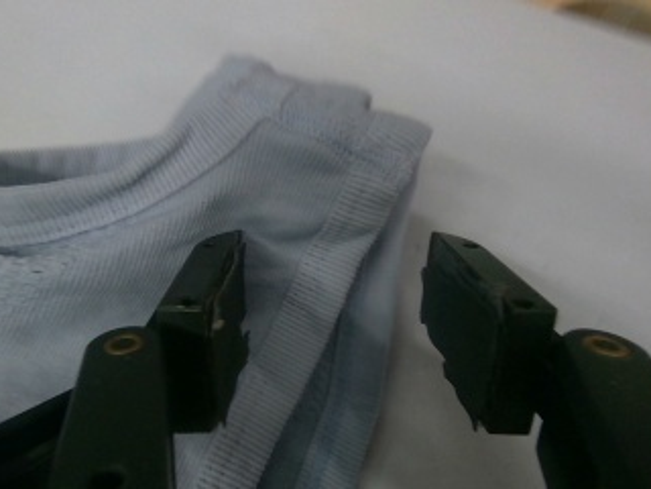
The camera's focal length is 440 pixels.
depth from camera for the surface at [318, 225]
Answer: 0.11 m
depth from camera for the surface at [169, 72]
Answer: 0.16 m
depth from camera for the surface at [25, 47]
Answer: 0.17 m
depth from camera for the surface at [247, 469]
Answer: 0.09 m
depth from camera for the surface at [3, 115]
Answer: 0.15 m
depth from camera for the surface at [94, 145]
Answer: 0.15 m
